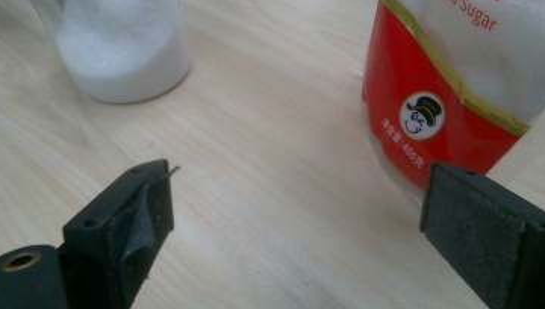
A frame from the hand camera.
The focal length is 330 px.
Q1. Depth to the sugar pouch at (467, 71), please.
A1. 12.9 cm

Q2. Depth to the spot at (306, 259), please.
A2. 14.4 cm

Q3. Depth to the spot at (430, 105), please.
A3. 14.9 cm

Q4. Depth to the spot at (506, 138), please.
A4. 12.1 cm

Q5. Depth to the spot at (442, 85), please.
A5. 14.2 cm

